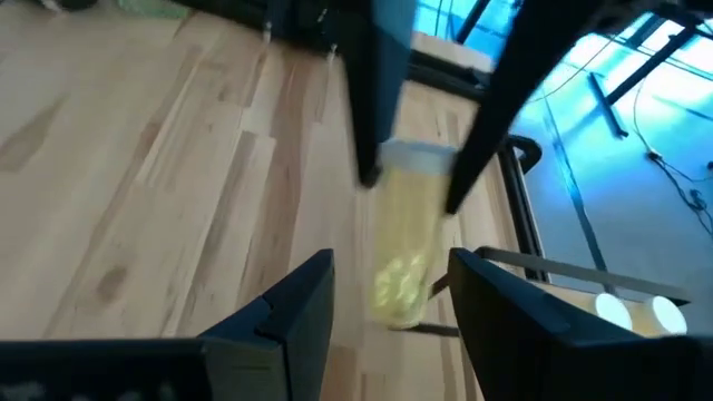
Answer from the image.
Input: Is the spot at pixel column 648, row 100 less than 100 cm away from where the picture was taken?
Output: Nope.
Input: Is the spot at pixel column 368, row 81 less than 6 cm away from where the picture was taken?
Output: Nope.
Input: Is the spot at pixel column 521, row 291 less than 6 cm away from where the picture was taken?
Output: Nope.
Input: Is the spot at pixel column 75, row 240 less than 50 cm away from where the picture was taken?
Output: Yep.
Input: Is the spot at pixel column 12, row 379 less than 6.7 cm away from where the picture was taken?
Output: Yep.
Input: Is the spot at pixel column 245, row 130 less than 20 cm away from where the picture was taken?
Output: Nope.
